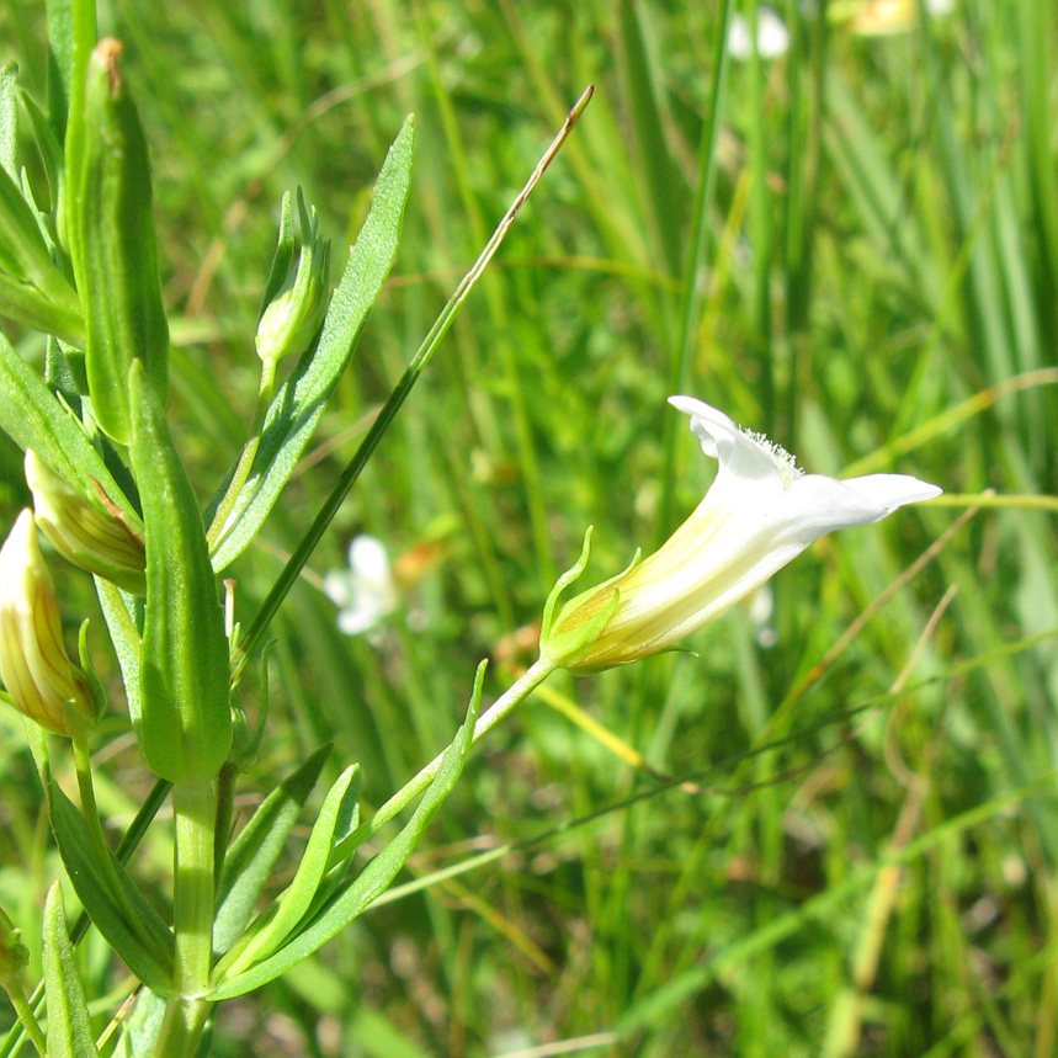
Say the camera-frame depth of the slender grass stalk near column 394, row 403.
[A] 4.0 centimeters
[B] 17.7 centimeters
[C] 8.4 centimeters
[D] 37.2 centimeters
C

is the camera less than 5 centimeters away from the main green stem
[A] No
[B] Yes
A

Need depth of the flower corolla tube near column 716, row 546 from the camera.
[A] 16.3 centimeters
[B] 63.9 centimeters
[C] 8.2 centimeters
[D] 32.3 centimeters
C

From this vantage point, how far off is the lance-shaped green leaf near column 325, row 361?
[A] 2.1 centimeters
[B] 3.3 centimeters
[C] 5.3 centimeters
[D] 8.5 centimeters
D

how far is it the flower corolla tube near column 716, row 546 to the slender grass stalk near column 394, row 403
1.9 centimeters

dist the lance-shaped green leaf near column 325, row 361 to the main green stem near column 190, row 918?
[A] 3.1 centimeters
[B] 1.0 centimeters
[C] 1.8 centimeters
A

